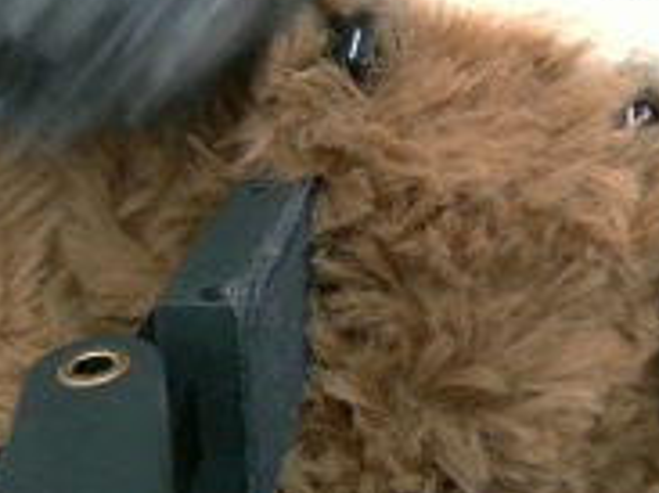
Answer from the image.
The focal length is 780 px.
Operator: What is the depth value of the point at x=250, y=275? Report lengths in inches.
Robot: The point at x=250, y=275 sits about 3.0 inches away.
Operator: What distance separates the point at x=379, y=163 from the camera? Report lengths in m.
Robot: It's 0.092 metres away.
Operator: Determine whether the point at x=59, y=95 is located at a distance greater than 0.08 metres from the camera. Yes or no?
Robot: Yes.
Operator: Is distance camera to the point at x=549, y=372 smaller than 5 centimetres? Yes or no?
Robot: No.
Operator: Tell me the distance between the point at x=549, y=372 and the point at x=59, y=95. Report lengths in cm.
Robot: Best guess: 7.3 centimetres.
